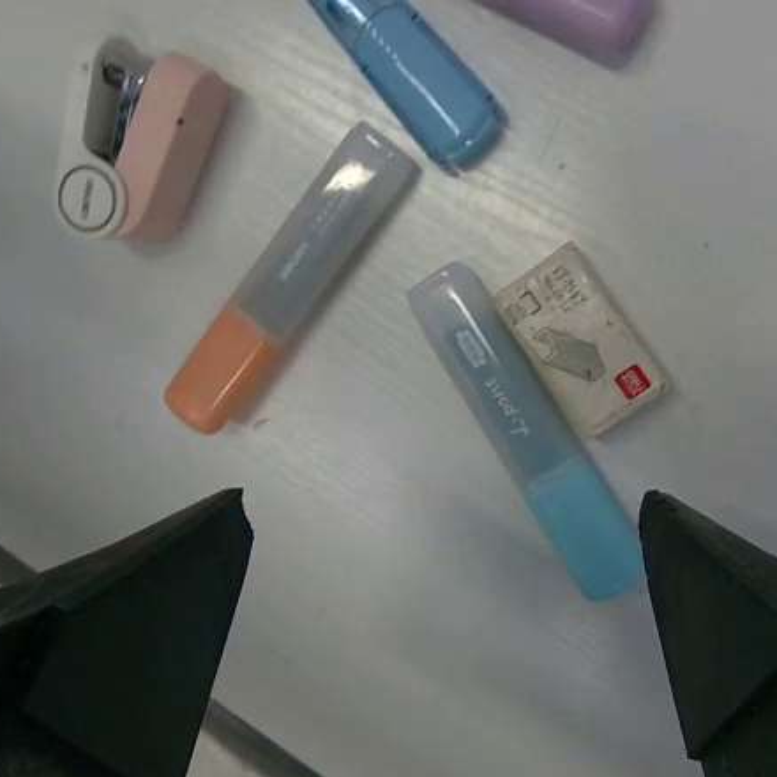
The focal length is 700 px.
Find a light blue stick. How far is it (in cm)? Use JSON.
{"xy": [527, 429], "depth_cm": 21.7}
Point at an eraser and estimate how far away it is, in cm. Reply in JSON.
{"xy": [581, 339], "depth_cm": 20.9}
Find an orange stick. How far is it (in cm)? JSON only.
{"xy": [294, 274], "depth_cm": 22.5}
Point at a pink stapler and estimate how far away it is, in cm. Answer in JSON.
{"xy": [142, 145], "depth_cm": 21.8}
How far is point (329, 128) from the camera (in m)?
0.229
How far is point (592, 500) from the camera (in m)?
0.217
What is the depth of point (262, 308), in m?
0.227
